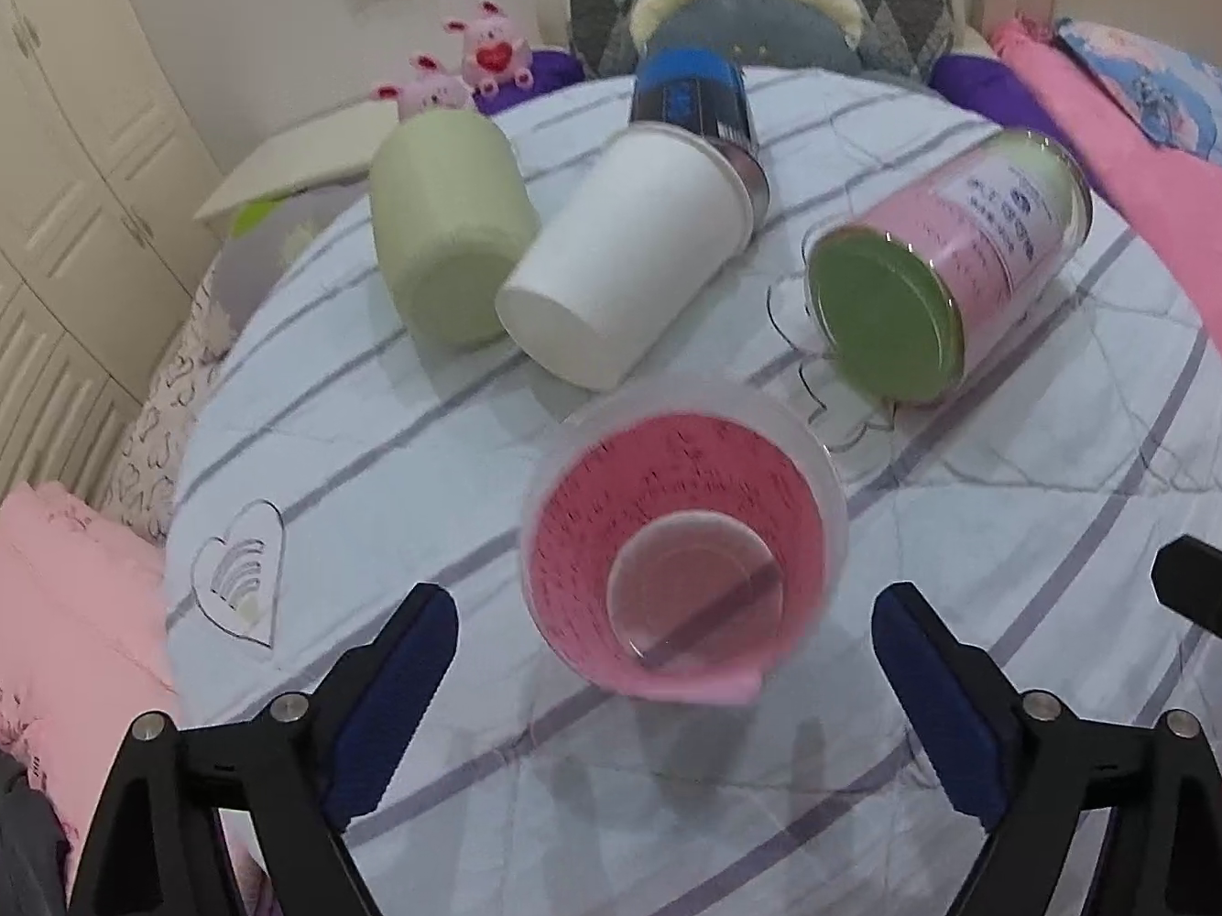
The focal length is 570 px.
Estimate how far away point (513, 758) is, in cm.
14.2
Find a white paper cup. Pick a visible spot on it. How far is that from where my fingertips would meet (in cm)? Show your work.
Where the fingertips would meet: at (659, 580), depth ≈ 13.1 cm
White paper cup: at (660, 212), depth ≈ 18.7 cm
Ahead = object depth − fingertip depth = 18.7 − 13.1 = 5.6 cm
Right of the fingertips ≈ 0.0 cm
Down from the fingertips ≈ -11.1 cm
Total distance = √(ahead² + right² + down²) = √(5.6² + 0.0² + (-11.1)²) = 12.4 cm
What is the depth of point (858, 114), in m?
0.303
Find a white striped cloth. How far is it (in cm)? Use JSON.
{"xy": [569, 849], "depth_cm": 12.5}
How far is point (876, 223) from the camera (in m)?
0.154
